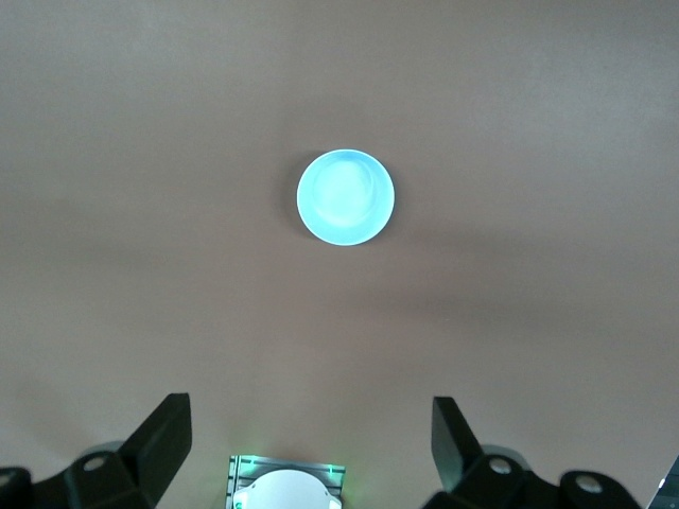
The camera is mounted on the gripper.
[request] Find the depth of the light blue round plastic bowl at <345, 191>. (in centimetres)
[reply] Roughly 54.4 centimetres.
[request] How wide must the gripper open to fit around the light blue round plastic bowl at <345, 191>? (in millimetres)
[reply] That'd be about 122 millimetres.
